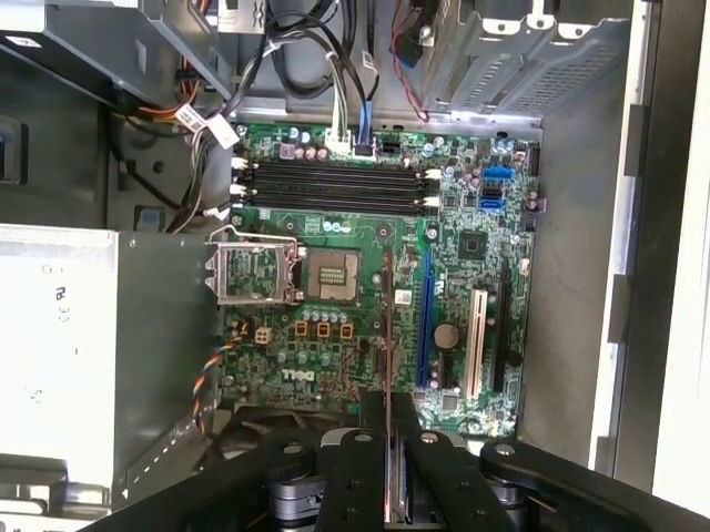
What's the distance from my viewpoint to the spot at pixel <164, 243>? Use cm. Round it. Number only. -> 26
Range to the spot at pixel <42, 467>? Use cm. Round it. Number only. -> 22
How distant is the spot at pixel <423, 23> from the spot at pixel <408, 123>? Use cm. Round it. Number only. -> 8
